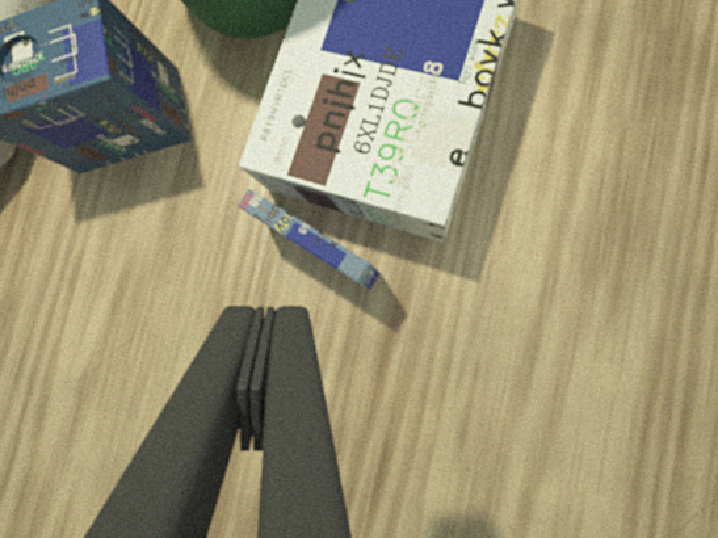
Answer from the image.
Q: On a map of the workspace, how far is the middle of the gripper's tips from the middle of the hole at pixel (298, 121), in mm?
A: 96
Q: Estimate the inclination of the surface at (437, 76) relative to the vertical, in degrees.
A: 90
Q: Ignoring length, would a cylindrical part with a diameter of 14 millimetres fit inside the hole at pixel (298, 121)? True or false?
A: False
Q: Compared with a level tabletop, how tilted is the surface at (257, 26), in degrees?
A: 85
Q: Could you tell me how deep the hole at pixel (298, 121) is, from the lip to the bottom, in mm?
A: 9
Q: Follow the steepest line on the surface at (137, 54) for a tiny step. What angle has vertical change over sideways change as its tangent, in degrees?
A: 90
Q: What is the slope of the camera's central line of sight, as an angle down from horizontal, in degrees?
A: 80
